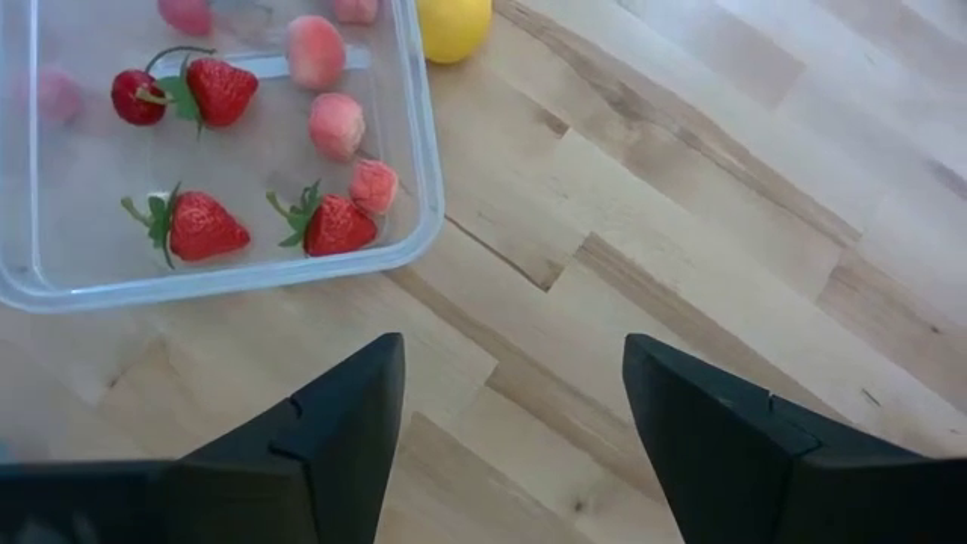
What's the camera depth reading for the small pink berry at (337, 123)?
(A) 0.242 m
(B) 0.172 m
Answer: A
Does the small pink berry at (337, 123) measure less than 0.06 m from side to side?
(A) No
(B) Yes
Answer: B
